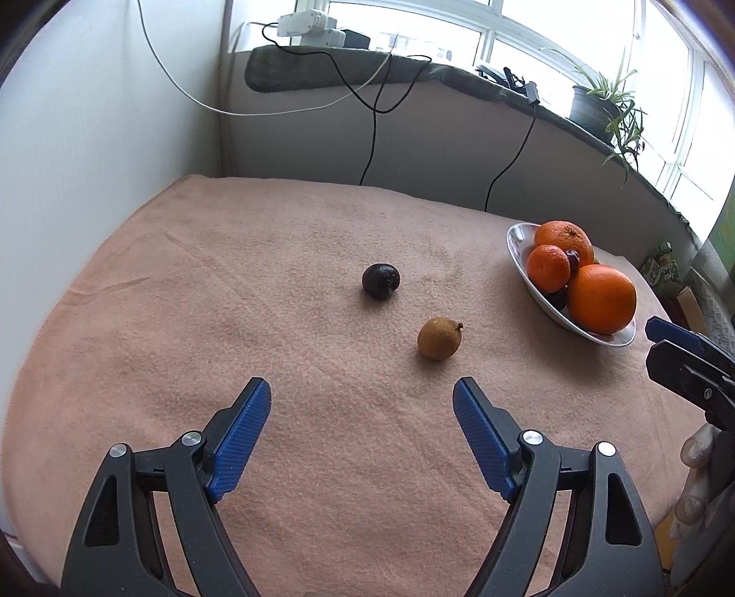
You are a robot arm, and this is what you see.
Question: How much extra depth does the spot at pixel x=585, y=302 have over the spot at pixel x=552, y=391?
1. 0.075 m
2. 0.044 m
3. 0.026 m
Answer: 3

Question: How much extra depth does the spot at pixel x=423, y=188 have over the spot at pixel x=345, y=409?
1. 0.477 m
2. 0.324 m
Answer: 2

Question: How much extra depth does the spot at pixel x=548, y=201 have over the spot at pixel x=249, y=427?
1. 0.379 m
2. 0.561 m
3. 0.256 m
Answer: 1

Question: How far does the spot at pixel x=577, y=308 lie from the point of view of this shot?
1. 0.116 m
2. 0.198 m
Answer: 2

